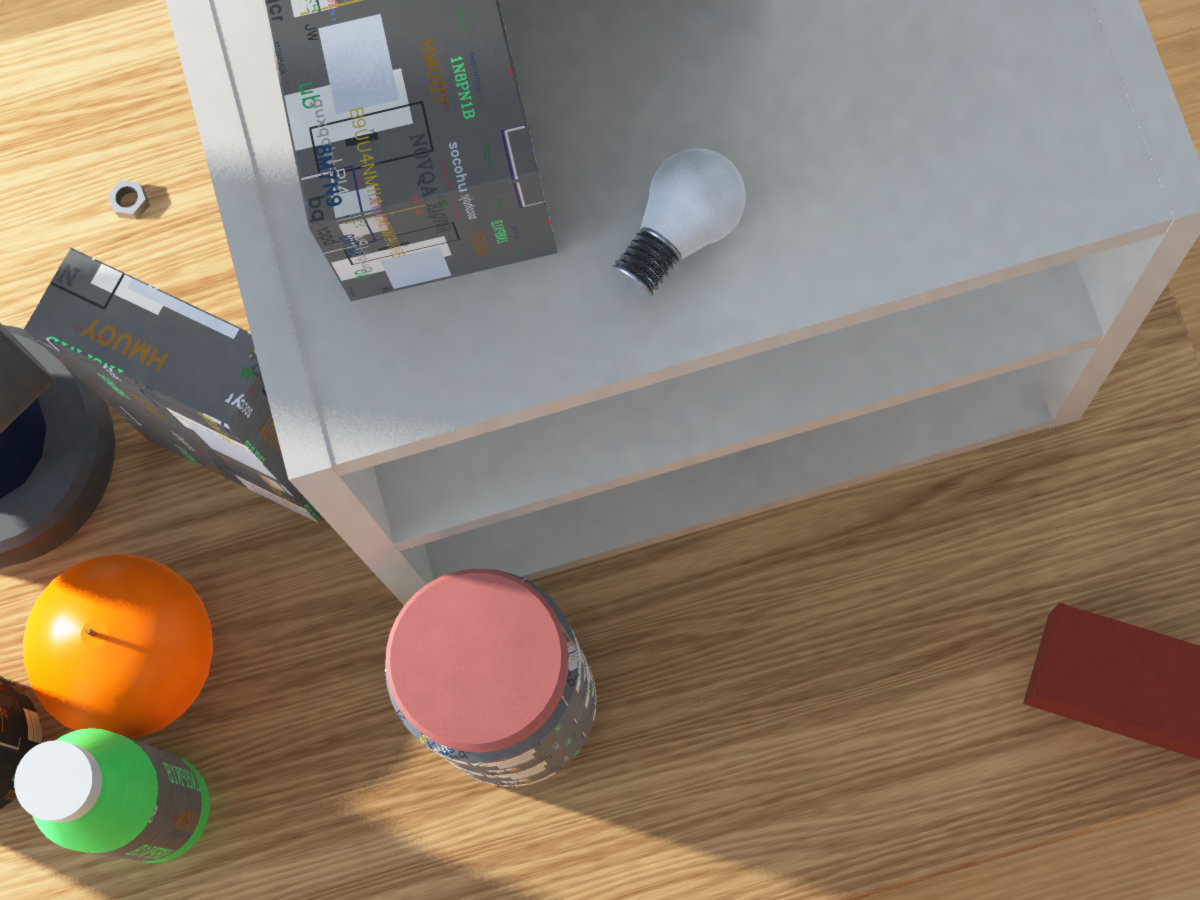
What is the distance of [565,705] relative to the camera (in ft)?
2.689

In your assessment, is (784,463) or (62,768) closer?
(62,768)

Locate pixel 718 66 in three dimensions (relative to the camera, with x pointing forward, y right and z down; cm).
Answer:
(71.3, 4.0, -12.9)

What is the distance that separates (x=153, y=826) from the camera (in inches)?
34.12

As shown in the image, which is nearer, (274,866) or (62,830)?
(62,830)

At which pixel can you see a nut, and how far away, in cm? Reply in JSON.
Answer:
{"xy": [124, 190], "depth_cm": 101.3}

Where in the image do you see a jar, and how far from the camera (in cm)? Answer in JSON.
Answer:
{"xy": [491, 677], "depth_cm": 80.5}

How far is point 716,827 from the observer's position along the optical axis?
930 mm

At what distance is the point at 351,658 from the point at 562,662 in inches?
7.17

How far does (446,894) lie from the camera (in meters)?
0.931

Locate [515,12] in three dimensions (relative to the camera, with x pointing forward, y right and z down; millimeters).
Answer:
(722, -29, -150)

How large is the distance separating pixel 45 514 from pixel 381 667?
0.541 ft

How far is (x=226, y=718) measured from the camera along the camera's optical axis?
95.5 cm

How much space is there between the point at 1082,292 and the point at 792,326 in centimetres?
18.5

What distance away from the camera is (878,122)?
27.77 inches

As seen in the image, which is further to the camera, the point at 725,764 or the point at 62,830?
the point at 725,764

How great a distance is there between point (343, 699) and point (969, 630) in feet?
0.928

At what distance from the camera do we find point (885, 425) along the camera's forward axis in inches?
37.54

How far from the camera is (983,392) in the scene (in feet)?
3.131
